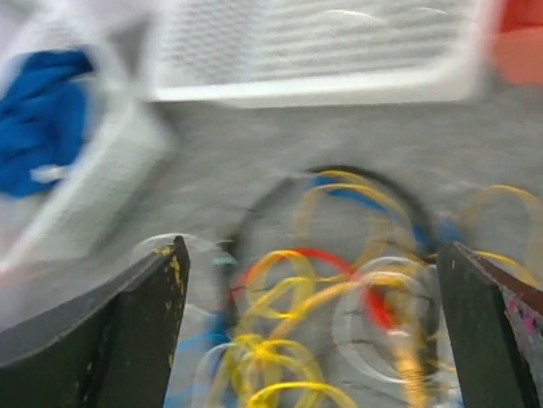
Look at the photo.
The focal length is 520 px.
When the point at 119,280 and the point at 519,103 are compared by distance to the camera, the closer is the point at 119,280.
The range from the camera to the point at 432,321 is 0.368 meters.
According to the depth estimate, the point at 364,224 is 0.436 meters from the camera.
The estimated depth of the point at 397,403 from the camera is 0.371 meters.
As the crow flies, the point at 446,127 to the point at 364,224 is 0.104 meters.
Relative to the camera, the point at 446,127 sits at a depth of 0.413 meters.
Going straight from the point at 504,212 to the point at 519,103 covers 0.086 meters.
